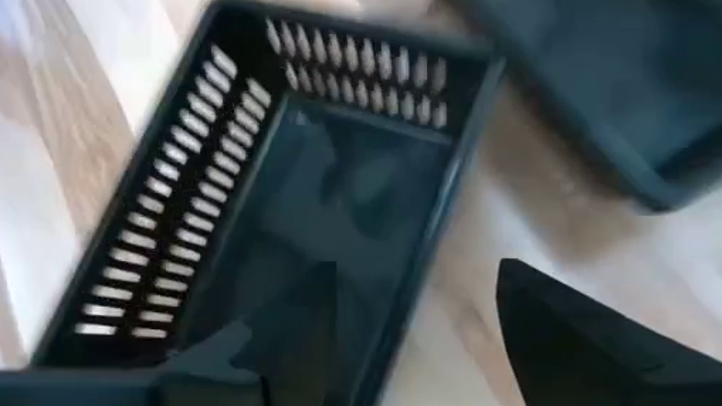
From where the camera stands, is the spot at pixel (x=501, y=3) or the spot at pixel (x=125, y=30) closer? Answer in a sentence.
I'd say the spot at pixel (x=501, y=3).
what's the real distance the spot at pixel (x=414, y=376) to the spot at pixel (x=125, y=30)
Roughly is fine. Tell me briefly.
261 mm or so.
Which has more distance from the camera: the spot at pixel (x=487, y=83) or the spot at pixel (x=414, y=376)? Answer in a sentence.
The spot at pixel (x=414, y=376) is the more distant one.
The spot at pixel (x=88, y=362) — depth? Roughly is fine. Tell me briefly.
Depth: 176 mm.
